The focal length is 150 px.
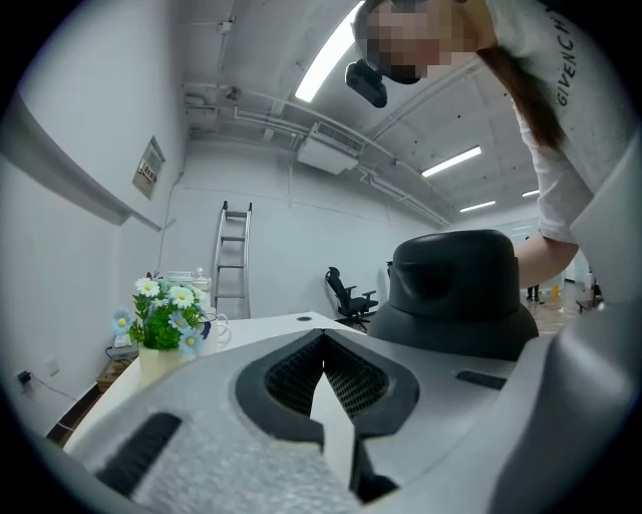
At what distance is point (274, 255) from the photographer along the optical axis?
2211 mm

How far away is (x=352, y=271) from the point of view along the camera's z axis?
289.0cm

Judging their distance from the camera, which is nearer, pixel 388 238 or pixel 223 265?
pixel 223 265

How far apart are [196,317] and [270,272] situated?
2000 millimetres

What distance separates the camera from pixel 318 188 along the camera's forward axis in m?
2.734

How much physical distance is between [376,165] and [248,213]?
2.768 meters

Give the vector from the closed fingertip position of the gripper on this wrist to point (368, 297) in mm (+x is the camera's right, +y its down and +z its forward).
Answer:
(764, 620, 2234)

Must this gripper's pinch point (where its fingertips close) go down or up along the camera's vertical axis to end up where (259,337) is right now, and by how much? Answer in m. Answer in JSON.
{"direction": "down", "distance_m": 0.193}

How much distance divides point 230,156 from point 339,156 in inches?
71.04

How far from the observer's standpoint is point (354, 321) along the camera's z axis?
2575 millimetres

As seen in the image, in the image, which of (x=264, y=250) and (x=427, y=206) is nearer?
(x=264, y=250)

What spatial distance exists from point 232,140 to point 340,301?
328.6 centimetres

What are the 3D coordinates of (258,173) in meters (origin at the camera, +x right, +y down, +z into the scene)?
(-1.025, -1.362, 2.206)

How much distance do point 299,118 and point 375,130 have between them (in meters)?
1.351

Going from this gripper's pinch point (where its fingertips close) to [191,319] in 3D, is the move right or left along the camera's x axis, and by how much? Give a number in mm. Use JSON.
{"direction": "left", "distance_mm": 223}

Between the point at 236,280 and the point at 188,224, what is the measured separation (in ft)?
3.384

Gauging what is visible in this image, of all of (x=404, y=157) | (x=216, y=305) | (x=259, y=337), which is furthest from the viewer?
(x=404, y=157)

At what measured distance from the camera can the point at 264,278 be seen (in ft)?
6.874

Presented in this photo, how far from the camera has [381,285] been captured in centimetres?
326.5

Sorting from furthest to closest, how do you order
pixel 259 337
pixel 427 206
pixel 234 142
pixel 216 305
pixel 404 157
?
pixel 427 206 → pixel 404 157 → pixel 234 142 → pixel 216 305 → pixel 259 337

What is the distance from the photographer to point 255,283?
79.58 inches

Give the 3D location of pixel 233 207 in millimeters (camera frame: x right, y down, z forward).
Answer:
(-1279, -713, 1982)

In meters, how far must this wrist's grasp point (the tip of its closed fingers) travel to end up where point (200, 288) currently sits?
0.529

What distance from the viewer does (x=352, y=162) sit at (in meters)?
2.370

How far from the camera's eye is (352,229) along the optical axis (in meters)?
3.004

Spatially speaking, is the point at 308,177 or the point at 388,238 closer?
the point at 308,177

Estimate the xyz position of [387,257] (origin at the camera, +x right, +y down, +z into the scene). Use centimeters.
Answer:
(159.2, 3.5, 344.1)
